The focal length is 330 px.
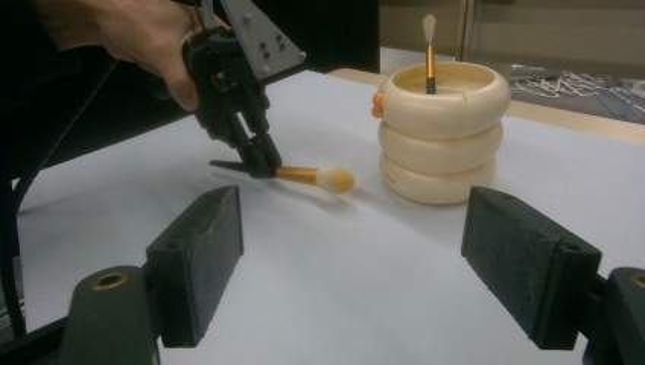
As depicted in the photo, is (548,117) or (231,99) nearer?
(231,99)

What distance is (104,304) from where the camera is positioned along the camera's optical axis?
0.181 ft

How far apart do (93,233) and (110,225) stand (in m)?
0.015

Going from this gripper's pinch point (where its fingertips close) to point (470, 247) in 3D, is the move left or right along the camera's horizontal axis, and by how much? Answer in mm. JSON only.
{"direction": "right", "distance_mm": 35}

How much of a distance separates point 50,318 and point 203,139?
10.38 inches

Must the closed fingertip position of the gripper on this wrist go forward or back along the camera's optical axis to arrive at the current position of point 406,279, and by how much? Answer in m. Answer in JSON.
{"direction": "forward", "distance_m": 0.117}

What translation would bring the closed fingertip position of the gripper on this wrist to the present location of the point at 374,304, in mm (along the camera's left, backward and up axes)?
(-26, -103, -74)

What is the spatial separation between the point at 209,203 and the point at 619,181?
35.0 cm

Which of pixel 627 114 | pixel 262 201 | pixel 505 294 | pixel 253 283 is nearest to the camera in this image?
pixel 505 294

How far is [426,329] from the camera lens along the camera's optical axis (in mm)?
198

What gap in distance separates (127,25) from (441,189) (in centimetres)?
28.6

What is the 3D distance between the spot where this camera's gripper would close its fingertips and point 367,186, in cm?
21.2

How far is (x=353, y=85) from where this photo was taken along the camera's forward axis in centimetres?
54.5

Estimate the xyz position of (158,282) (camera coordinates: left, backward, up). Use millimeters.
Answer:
(32, -65, -20)

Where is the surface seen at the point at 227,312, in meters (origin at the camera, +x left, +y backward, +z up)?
(0.064, -0.225, -0.089)

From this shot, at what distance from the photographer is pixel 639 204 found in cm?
25.8

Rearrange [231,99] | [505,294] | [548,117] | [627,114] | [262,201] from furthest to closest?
[627,114], [548,117], [262,201], [231,99], [505,294]

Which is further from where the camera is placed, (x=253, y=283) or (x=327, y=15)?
(x=327, y=15)

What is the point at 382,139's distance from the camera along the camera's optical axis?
28.4 centimetres

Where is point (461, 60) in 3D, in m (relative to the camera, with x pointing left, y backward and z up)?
(-0.658, -1.546, 0.575)

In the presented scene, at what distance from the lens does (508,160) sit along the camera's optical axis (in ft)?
1.081

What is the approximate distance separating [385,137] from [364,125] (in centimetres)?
15.5

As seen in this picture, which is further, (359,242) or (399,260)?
(359,242)

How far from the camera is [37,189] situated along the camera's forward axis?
384 mm

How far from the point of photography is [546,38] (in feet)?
4.241

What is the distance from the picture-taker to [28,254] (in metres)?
0.295

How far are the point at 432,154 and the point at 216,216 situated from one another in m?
0.208
